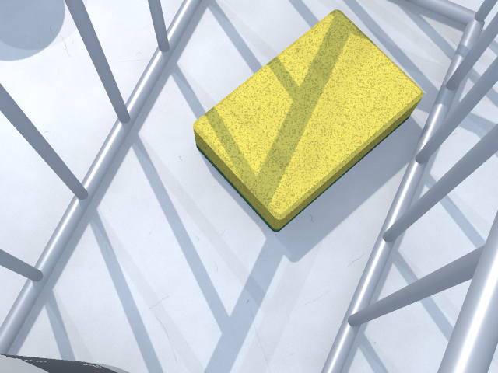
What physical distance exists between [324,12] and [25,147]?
7.36 inches

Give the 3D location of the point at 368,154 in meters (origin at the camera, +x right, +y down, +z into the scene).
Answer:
(0.066, -0.018, 0.367)

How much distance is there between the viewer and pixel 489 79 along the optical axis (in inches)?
10.04

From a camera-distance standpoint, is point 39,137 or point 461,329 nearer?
point 461,329

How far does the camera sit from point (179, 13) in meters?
0.377

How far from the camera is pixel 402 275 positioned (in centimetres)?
34.9

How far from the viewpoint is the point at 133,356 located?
33.5 cm

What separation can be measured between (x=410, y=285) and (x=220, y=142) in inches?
5.77

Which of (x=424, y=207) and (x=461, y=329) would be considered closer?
(x=461, y=329)

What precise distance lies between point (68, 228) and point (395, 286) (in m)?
0.172

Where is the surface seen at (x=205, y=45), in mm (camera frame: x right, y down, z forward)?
(-25, -81, 384)

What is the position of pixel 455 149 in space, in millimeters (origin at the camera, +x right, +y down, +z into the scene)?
(114, -20, 369)

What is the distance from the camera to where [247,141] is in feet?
1.095

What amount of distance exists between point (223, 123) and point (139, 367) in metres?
0.129

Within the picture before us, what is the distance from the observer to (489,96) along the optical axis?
14.88 inches

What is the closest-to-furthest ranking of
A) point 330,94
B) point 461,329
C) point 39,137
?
point 461,329 < point 39,137 < point 330,94

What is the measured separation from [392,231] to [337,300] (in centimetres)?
4.9

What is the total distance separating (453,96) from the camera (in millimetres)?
368

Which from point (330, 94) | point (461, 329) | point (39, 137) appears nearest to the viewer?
point (461, 329)

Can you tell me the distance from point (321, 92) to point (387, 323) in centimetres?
12.3

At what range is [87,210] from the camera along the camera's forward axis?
35.6 centimetres

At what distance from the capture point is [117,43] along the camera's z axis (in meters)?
0.383

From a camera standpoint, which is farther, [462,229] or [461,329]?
[462,229]
